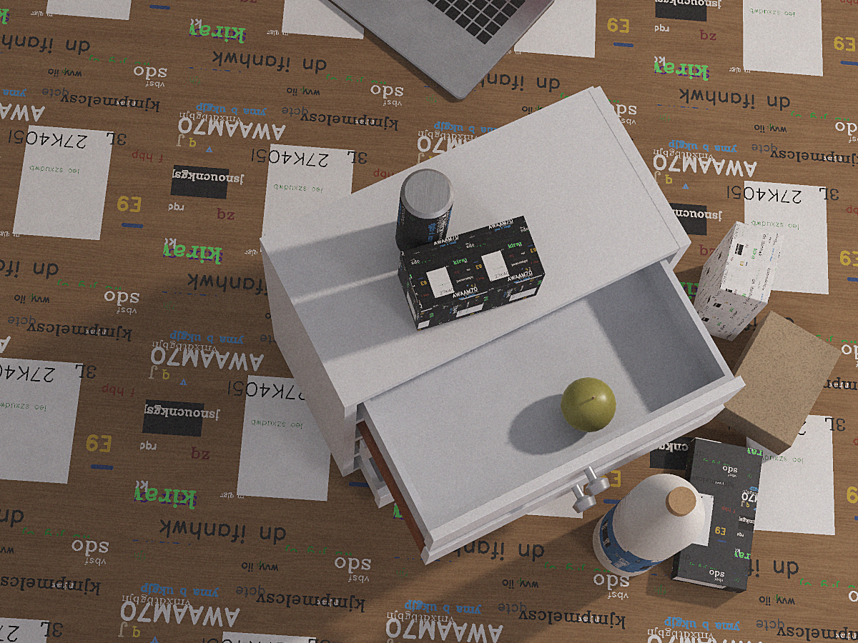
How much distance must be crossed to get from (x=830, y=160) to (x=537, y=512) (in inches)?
25.82

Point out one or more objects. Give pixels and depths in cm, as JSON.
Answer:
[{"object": "box", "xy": [737, 279], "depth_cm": 177.1}]

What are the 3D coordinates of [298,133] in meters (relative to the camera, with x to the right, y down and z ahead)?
(-0.179, -0.259, 1.975)

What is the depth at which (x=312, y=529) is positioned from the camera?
181.8 cm

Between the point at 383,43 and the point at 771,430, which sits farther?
the point at 383,43

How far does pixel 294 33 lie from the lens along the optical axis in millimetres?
2018

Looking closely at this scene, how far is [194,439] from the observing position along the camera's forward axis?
1842mm

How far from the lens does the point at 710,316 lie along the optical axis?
6.116ft

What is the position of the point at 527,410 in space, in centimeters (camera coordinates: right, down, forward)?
(10.8, 9.8, 157.9)

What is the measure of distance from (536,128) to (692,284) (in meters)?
0.465

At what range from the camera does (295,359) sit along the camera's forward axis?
5.704 ft

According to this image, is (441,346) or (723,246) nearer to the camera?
(441,346)

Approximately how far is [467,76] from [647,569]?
0.720 m

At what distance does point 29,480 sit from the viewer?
1.814 meters

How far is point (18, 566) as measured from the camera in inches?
70.18

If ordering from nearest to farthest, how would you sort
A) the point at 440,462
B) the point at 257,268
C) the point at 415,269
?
the point at 415,269, the point at 440,462, the point at 257,268

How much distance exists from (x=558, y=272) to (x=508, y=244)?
0.095m

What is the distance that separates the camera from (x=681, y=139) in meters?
2.008
